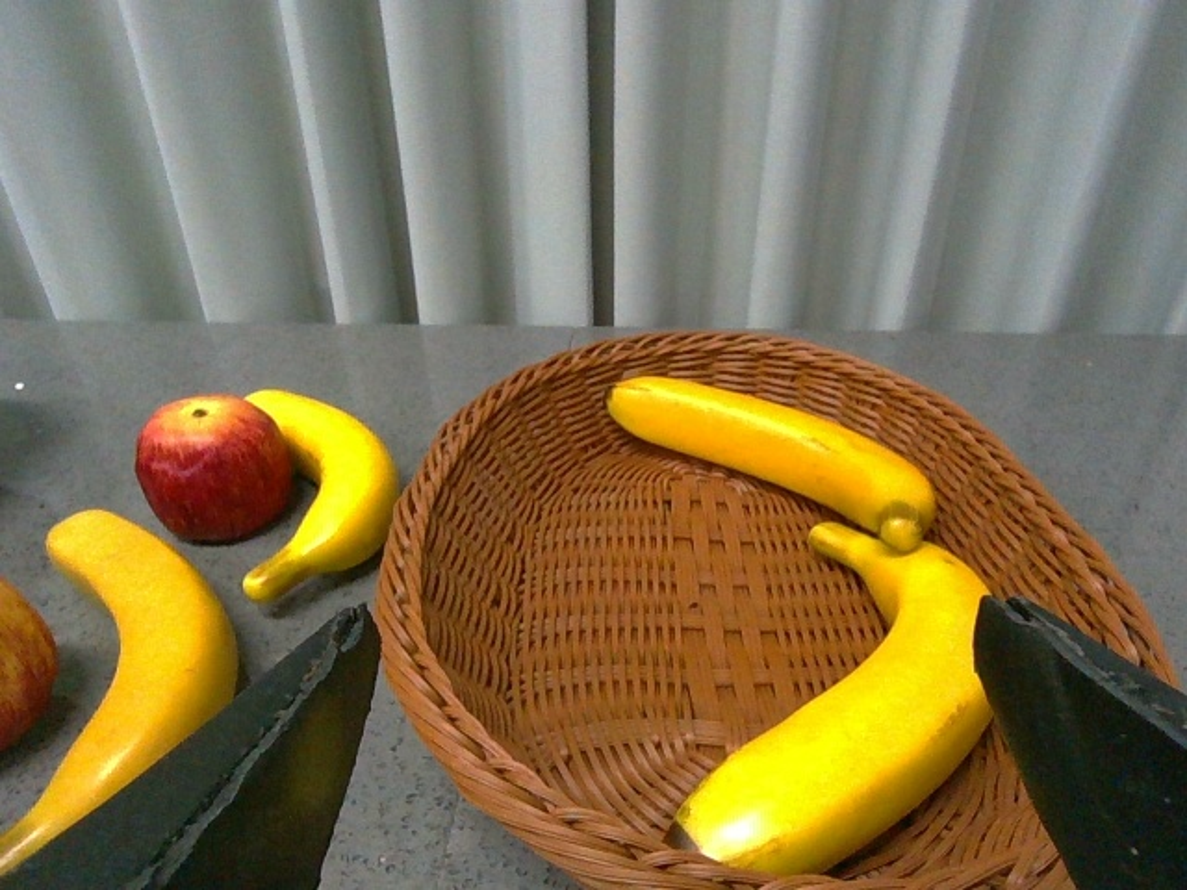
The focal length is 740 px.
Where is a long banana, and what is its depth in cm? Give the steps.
Position in the image: (768, 440)
Edges: (762, 476), (792, 408)
Span in the image = √((792 - 762)² + (476 - 408)²) = 74 px
True span ≈ 3.8 cm
Distance = focal length · true span / span in the image = 740 · 3.8 / 74 = 38.0 cm
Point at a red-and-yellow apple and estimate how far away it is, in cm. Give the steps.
Position in the image: (212, 453)
Edges: (214, 394), (214, 542)
Span in the image = 542 - 394 = 148 px
True span ≈ 7.4 cm
Distance = focal length · true span / span in the image = 740 · 7.4 / 148 = 37.0 cm
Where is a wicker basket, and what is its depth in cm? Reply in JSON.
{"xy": [603, 607], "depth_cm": 31.9}
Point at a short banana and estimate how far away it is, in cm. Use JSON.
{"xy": [835, 774], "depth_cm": 20.6}
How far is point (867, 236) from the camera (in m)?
0.621
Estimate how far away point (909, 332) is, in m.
0.629
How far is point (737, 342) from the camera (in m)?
0.432
